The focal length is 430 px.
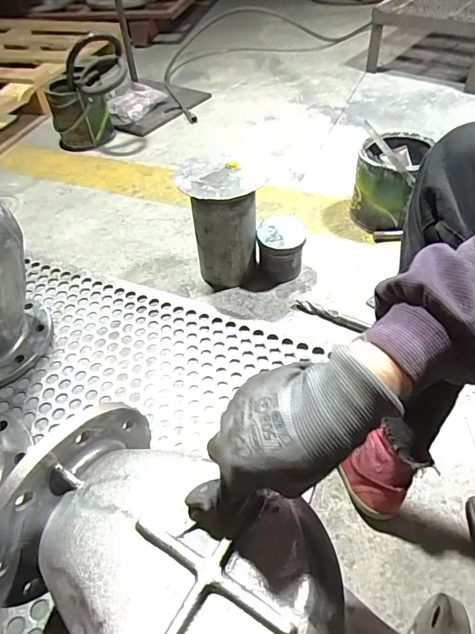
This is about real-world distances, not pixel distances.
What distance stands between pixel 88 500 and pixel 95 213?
2.632 ft

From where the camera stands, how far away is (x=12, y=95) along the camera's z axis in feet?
4.141

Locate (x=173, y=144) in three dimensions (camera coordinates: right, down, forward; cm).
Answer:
(-18.2, -49.5, 124.2)

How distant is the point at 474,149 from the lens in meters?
0.366

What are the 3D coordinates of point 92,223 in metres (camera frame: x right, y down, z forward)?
(-0.337, -0.218, 1.004)

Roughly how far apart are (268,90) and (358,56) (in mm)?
437

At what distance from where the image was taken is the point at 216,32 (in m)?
1.681

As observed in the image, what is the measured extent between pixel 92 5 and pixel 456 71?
135.5 cm

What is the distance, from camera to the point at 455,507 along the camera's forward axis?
548 millimetres

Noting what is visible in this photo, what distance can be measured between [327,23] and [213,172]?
152.0 centimetres

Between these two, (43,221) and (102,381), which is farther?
(43,221)

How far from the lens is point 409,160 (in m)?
0.879

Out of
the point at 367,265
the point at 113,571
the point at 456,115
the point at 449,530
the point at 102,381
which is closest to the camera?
the point at 113,571

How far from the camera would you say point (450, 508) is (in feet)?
1.797

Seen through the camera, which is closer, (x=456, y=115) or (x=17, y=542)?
(x=17, y=542)

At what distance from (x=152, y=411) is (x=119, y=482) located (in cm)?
29.0

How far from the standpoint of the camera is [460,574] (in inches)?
19.63

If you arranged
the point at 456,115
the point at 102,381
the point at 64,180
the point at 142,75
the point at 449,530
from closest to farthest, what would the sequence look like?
1. the point at 449,530
2. the point at 102,381
3. the point at 64,180
4. the point at 456,115
5. the point at 142,75

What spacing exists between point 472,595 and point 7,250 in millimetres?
748

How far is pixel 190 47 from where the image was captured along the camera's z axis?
165.2cm

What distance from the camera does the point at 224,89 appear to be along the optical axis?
4.885 feet

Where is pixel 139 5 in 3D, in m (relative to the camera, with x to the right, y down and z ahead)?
(-0.369, -1.167, 1.624)

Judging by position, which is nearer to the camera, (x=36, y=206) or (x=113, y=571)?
(x=113, y=571)
